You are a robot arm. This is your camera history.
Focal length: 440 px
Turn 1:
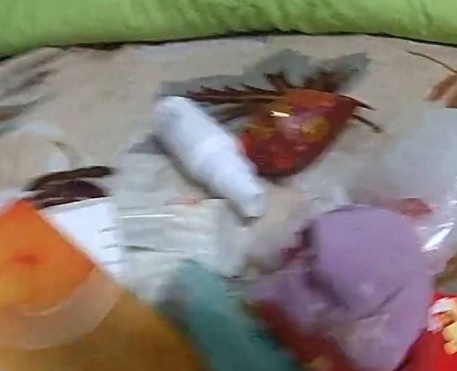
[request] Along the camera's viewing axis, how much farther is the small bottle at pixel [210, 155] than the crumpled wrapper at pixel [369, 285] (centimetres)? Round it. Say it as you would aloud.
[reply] twelve centimetres
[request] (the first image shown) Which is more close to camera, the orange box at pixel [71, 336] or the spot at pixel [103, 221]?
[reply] the orange box at pixel [71, 336]
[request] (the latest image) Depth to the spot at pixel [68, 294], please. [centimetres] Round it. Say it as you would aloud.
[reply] twelve centimetres
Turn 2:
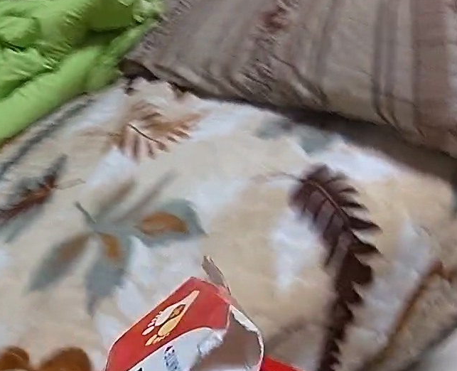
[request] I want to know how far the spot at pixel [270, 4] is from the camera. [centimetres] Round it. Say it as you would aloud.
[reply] fifty-five centimetres
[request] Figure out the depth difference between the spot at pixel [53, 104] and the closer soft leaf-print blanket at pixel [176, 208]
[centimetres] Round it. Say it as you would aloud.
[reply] thirty-two centimetres
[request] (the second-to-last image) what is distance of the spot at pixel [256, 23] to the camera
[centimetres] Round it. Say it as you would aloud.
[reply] thirty-five centimetres
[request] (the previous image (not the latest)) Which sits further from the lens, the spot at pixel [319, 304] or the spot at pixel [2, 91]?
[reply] the spot at pixel [2, 91]
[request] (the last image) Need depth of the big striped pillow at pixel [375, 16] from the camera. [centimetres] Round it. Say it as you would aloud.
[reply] thirty-nine centimetres
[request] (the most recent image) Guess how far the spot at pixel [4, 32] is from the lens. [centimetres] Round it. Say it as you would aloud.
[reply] seventy-two centimetres
